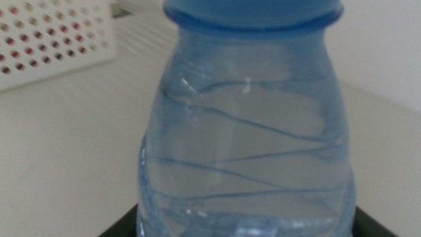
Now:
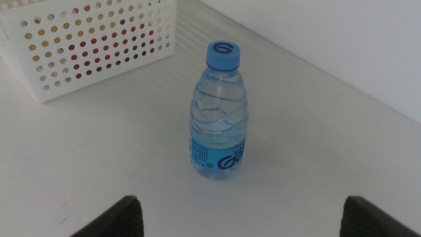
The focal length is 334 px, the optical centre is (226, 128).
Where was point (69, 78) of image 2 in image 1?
out of view
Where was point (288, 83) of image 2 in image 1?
hidden
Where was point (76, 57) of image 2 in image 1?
out of view
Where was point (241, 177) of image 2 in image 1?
hidden
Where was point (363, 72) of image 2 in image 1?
[353, 68]
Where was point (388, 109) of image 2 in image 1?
[389, 111]
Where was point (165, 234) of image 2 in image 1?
out of view
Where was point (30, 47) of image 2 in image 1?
out of view
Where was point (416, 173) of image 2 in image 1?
out of view
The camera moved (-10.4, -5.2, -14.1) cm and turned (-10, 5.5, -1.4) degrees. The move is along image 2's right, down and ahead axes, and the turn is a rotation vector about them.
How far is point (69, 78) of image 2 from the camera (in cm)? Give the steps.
Same point in image 1: out of view, so can't triangulate
Depth ≈ 47.1 cm
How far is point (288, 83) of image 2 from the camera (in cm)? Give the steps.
Same point in image 1: hidden, so can't triangulate
Depth ≈ 54.7 cm
